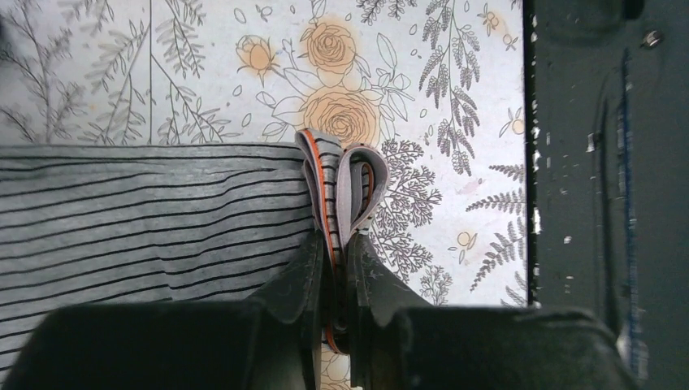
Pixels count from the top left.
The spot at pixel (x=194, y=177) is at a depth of 16.4 centimeters.
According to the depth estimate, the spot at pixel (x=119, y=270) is 15.6 centimeters from the camera.
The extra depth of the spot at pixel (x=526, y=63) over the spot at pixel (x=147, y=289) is 4.6 centimeters.
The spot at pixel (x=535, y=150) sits 20.0 centimeters from the camera.
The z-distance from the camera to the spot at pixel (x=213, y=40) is 17.5 centimeters.
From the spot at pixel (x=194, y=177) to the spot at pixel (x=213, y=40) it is 7.1 centimeters.
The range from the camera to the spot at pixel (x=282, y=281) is 9.0 centimeters.
